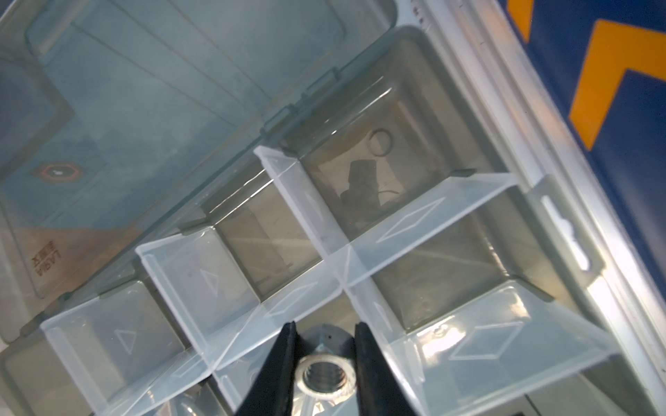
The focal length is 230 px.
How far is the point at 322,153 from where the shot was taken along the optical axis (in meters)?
0.145

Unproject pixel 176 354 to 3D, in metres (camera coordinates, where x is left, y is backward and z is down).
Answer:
(0.107, -0.167, 0.103)

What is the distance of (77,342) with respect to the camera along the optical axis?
0.127 metres

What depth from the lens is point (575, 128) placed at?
0.537 feet

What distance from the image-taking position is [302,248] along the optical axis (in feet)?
0.504

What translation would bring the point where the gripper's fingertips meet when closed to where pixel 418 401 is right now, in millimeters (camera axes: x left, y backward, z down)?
(-41, -7, 31)

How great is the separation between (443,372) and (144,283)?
0.656ft

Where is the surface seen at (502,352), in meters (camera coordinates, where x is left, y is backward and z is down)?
(-0.077, -0.101, 0.061)

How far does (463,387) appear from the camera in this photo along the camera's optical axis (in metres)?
0.098

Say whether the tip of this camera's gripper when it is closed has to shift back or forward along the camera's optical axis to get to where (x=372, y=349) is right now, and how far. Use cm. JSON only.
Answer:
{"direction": "back", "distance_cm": 1.9}

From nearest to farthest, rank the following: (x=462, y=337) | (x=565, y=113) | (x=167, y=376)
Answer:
1. (x=462, y=337)
2. (x=167, y=376)
3. (x=565, y=113)

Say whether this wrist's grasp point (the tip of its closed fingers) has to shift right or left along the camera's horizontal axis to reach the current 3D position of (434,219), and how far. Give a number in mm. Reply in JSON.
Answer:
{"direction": "right", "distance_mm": 45}

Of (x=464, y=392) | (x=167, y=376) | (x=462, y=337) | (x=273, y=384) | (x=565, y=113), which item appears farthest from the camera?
(x=565, y=113)

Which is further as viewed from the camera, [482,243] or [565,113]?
[565,113]

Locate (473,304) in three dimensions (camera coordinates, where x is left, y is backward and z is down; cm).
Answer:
(-8.6, -13.5, 5.6)

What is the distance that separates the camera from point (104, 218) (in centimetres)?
17.5

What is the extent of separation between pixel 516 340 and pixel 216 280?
15.2 cm

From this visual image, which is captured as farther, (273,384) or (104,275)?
(104,275)

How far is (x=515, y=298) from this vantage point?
121 mm

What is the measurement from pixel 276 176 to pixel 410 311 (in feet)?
0.384

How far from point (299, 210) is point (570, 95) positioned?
7.71 inches

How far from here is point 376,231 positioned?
5.36 inches

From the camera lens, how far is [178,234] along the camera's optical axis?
13.0cm

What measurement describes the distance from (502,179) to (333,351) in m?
0.084

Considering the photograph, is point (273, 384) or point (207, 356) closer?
point (273, 384)

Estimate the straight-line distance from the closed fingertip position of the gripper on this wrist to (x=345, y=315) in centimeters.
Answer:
6.3
